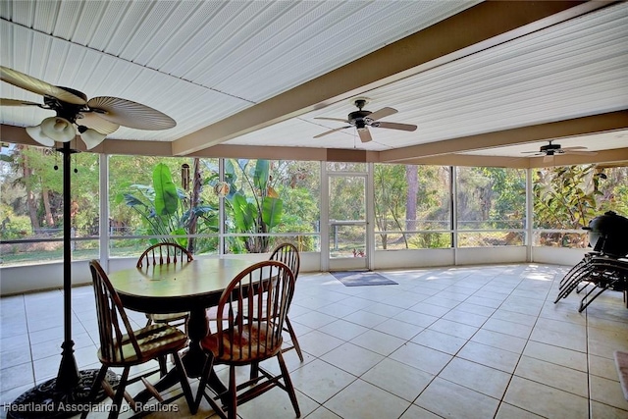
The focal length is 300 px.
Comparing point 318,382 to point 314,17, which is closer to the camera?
point 314,17

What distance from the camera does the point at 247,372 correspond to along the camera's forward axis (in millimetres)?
2484

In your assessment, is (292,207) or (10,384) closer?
(10,384)

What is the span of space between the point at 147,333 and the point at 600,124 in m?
5.31

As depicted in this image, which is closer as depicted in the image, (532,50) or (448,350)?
(532,50)

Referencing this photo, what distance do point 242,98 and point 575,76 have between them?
9.97 ft

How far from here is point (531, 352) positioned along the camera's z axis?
2.78 m

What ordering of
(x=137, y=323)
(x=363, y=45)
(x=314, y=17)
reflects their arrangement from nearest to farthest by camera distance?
(x=314, y=17), (x=363, y=45), (x=137, y=323)

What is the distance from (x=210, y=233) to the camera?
594cm

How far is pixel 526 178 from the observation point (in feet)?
24.4

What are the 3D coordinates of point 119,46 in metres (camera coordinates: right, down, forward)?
(-1.35, -1.13, 2.12)

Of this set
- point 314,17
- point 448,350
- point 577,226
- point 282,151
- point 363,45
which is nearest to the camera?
point 314,17

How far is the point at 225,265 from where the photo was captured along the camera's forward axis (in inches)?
111

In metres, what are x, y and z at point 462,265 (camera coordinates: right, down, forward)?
(3.39, 1.28, 6.95)

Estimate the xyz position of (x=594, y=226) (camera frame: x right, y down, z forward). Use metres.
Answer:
(4.29, 0.26, 4.67)

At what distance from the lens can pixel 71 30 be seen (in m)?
1.93

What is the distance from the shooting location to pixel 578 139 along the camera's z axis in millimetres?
5098

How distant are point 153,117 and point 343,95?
4.67 ft

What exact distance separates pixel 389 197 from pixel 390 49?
15.9ft

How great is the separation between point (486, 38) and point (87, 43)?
2.54m

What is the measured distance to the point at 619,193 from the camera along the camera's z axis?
6.76 meters

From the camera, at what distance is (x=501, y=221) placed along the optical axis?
290 inches

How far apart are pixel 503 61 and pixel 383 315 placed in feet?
9.48
